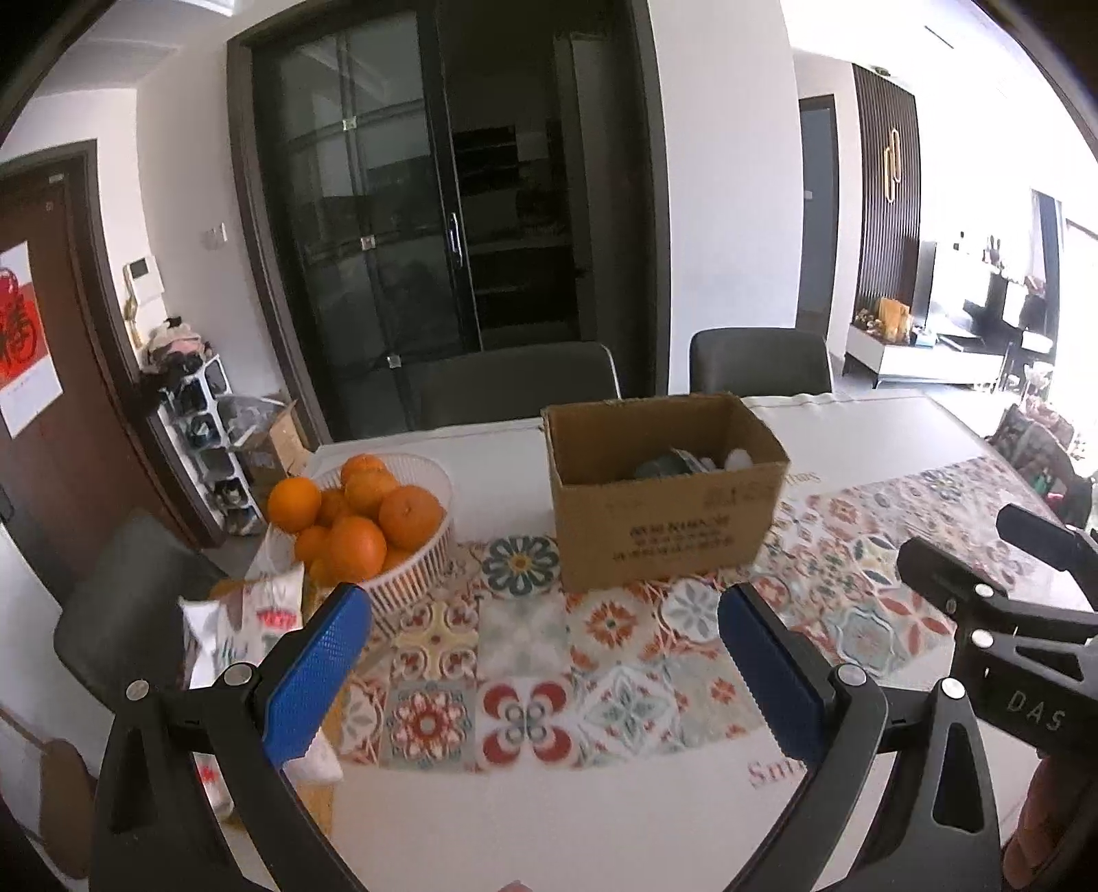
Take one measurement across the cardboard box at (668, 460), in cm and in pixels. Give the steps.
Real size ≈ 20.3 cm
Opposite edges: (661, 397), (681, 574)
Size in pixels = √((681 - 661)² + (574 - 397)²) = 178 px
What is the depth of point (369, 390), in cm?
169.1
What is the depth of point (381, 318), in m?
1.51
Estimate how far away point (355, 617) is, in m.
0.10
